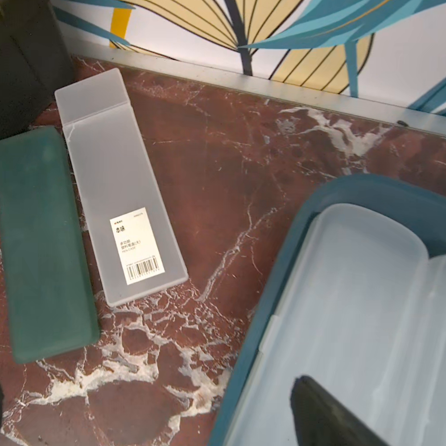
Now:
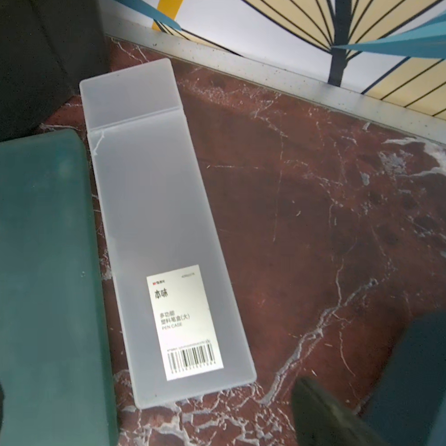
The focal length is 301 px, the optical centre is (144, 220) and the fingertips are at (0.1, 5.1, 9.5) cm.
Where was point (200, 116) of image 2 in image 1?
[146, 107]
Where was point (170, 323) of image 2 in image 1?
[127, 247]
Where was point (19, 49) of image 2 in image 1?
[9, 72]
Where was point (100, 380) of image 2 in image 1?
[83, 291]
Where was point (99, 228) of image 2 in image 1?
[76, 196]
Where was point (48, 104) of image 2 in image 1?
[33, 110]
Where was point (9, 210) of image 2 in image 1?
[10, 187]
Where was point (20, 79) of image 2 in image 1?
[11, 93]
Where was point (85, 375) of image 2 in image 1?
[71, 289]
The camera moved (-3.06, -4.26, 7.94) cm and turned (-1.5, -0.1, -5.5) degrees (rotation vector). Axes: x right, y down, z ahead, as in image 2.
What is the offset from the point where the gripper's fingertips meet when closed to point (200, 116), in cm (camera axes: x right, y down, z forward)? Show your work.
Match in image 1: (146, 107)
Lens distortion: small
Corrected for the turn = (146, 107) rotated by (1.5, 0.1, 5.5) degrees = (158, 99)
Disparity in x = 158 - 200 = -42 px
Pixels from centre = 158 - 144 = 14 px
Depth = (focal length * move right - pixels from centre * move ahead) / disparity = (301 * (-3.06) - 14 * 7.94) / (-42) = (-921.06 - 111.16) / (-42) = -1032.22 / (-42) = 24.6 cm
Right of the camera: about 4.6 cm
Down from the camera: about -7.9 cm
Offset = (right, down, depth) - fingertips = (4.6, -7.9, 24.6) - (0.1, 5.1, 9.5) = (4.5, -13.0, 15.1) cm
Would the fingertips close on that exact spot? no
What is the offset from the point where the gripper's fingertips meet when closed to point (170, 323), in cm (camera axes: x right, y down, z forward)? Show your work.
Match in image 1: (127, 247)
Lens distortion: small
Corrected for the turn = (127, 247) rotated by (1.5, 0.1, 5.5) degrees = (125, 237)
Disparity in y = 237 - 323 = -86 px
Pixels from centre = 237 - 220 = 17 px
Depth = (focal length * move down - pixels from centre * move ahead) / disparity = (301 * (-4.26) - 17 * 7.94) / (-86) = (-1282.26 - 134.98) / (-86) = -1417.24 / (-86) = 16.5 cm
Right of the camera: about 1.4 cm
Down from the camera: about 5.2 cm
Offset = (right, down, depth) - fingertips = (1.4, 5.2, 16.5) - (0.1, 5.1, 9.5) = (1.3, 0.1, 7.0) cm
Would the fingertips close on that exact spot? no
